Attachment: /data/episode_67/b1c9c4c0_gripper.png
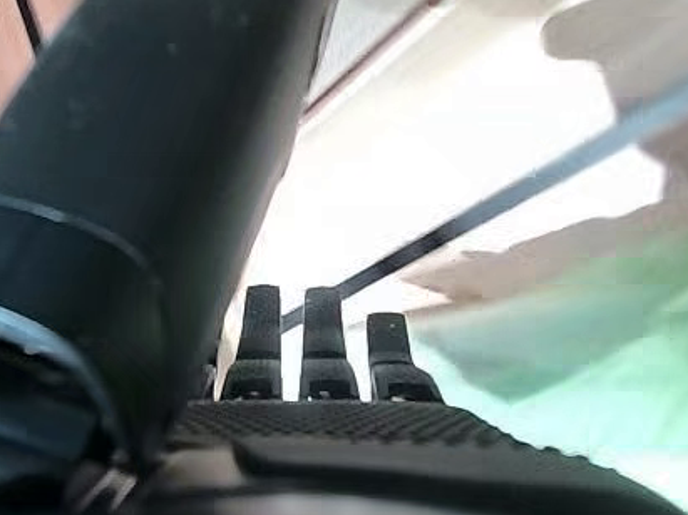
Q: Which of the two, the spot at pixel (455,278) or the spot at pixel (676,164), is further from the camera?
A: the spot at pixel (455,278)
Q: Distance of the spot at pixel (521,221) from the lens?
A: 24.0 centimeters
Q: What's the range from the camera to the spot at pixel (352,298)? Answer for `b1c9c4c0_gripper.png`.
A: 29.1 centimeters
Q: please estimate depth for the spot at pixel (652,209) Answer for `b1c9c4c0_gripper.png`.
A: 21.4 centimeters
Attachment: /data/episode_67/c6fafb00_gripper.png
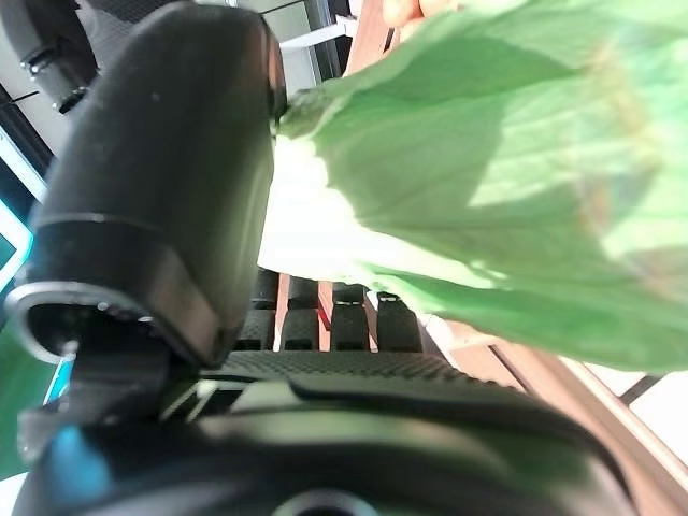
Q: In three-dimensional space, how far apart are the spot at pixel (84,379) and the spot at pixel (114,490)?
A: 1.5 centimeters
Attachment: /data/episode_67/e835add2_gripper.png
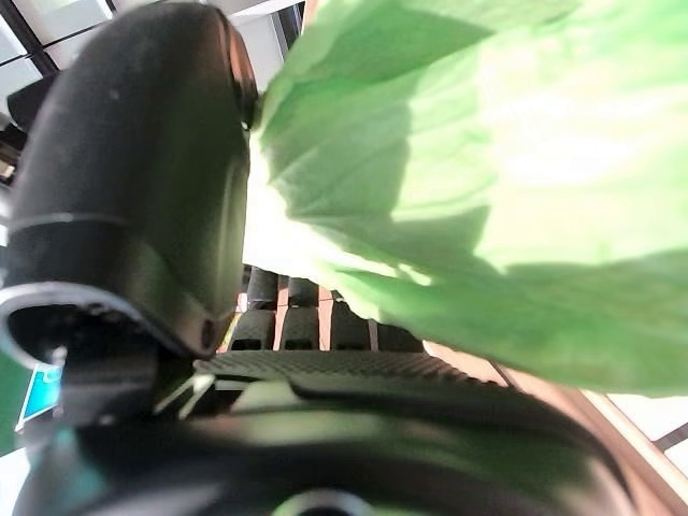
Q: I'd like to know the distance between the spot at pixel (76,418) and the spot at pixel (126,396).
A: 0.9 centimeters
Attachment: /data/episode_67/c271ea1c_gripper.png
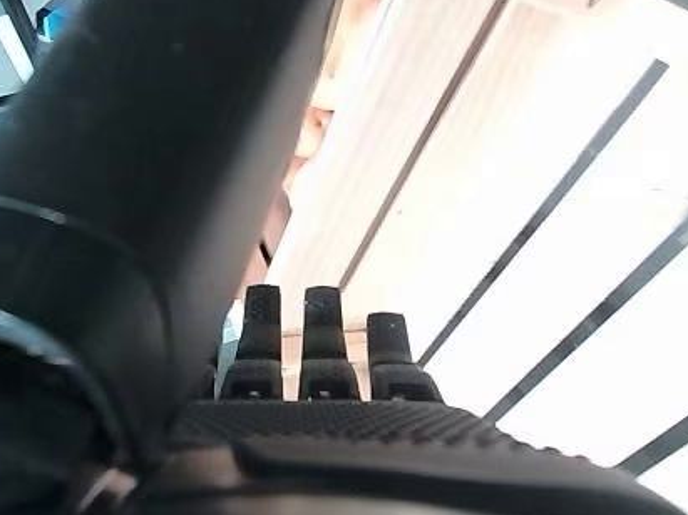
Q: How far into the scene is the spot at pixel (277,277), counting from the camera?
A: 40.1 centimeters
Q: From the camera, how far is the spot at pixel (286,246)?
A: 38.3 centimeters
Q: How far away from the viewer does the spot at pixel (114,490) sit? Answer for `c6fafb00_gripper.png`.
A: 3.9 centimeters
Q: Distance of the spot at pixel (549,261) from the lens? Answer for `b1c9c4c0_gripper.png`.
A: 23.3 centimeters
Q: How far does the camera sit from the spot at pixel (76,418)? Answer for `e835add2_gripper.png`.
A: 4.9 centimeters
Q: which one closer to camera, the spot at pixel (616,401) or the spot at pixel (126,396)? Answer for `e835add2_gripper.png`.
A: the spot at pixel (126,396)
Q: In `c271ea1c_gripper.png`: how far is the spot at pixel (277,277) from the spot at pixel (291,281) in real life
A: 1.6 centimeters
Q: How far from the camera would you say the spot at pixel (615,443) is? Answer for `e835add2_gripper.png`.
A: 29.9 centimeters
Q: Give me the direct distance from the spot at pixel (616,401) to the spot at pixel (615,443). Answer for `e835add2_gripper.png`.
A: 3.8 centimeters
